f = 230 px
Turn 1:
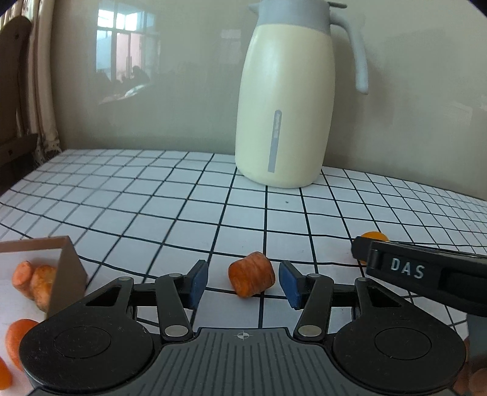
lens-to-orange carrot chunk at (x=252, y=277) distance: 149 mm
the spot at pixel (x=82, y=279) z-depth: 142 mm
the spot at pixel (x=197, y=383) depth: 41 mm
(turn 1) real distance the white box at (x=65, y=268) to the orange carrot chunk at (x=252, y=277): 130 mm
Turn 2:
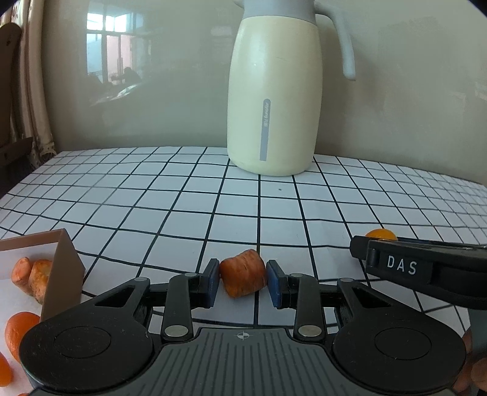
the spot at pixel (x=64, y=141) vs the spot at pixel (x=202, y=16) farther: the spot at pixel (x=64, y=141)
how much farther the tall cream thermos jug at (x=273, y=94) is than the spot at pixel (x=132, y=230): 37 mm
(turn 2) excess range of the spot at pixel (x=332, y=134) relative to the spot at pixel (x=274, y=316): 254 mm
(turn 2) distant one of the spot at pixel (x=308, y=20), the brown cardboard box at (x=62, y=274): the spot at pixel (x=308, y=20)
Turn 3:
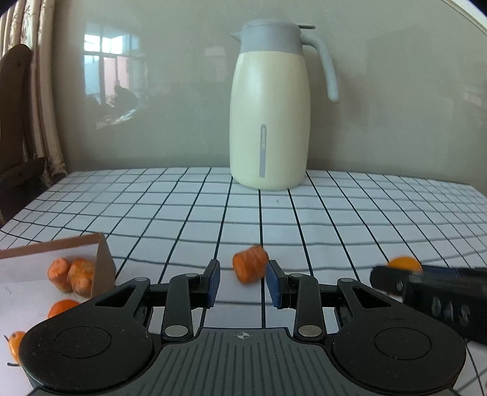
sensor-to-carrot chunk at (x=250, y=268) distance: 190 mm
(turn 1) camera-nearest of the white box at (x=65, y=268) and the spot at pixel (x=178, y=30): the white box at (x=65, y=268)
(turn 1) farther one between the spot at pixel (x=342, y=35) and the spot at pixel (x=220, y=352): the spot at pixel (x=342, y=35)
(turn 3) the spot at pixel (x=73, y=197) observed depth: 342 mm
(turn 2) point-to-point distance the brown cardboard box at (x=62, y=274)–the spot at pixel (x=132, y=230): 97 mm
